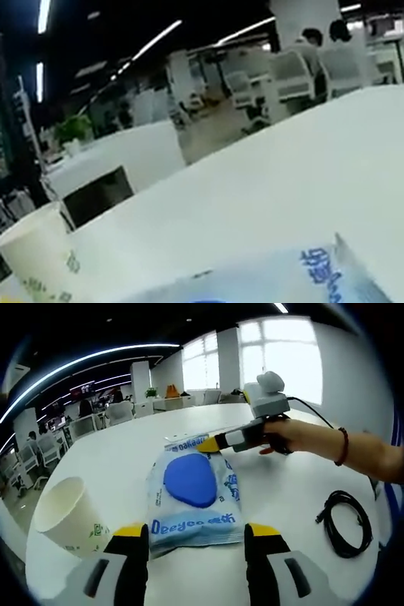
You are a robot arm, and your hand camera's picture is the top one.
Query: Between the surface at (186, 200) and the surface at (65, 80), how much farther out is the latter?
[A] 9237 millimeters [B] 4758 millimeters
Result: [B]
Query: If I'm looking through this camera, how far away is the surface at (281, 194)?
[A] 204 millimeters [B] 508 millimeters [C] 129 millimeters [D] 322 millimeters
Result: [D]
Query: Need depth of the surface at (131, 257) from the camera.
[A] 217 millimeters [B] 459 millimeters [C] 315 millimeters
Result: [C]
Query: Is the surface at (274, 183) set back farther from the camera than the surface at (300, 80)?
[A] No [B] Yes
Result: [A]
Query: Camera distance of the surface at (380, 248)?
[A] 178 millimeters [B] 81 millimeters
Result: [A]
